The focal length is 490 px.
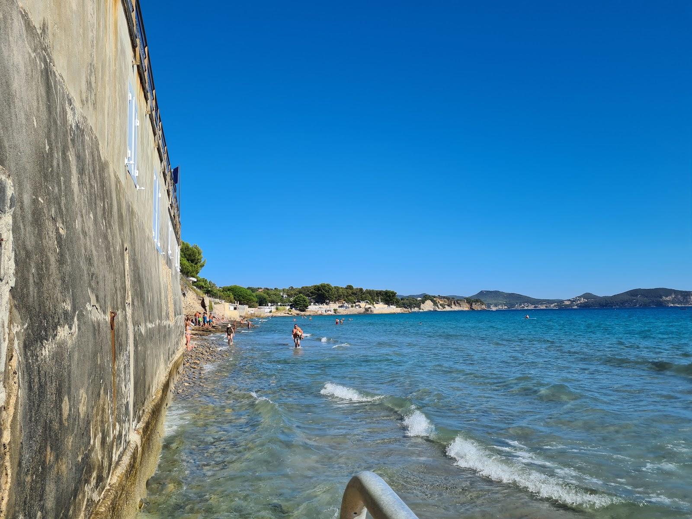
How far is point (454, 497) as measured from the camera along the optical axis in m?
6.71

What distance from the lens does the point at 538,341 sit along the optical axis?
4053 cm

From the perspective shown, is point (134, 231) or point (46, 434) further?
point (134, 231)

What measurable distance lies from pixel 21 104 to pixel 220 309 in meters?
75.0

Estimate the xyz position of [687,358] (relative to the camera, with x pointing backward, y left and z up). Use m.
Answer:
(-24.92, -17.27, -5.03)

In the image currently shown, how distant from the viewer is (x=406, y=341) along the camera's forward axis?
42281mm

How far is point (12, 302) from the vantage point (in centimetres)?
216

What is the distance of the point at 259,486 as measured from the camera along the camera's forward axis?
7070mm

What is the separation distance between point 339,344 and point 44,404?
3609 centimetres

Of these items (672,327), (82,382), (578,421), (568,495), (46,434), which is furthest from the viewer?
(672,327)

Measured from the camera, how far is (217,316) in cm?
6850

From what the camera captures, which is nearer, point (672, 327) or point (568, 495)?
point (568, 495)

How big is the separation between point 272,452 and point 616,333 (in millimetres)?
48552

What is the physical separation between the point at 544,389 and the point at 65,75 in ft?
48.9

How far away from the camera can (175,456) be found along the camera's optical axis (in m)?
8.17

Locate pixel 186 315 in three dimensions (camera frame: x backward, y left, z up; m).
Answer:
(-47.69, 15.48, -5.38)

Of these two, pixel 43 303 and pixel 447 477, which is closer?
pixel 43 303

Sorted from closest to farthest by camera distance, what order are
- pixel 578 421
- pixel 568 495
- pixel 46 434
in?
pixel 46 434
pixel 568 495
pixel 578 421

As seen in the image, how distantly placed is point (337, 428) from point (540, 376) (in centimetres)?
1110

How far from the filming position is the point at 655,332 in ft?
158

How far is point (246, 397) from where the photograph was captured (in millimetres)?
13938

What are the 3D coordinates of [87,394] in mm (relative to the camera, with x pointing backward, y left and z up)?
(-3463, 1821, -948)

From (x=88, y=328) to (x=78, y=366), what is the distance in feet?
1.27
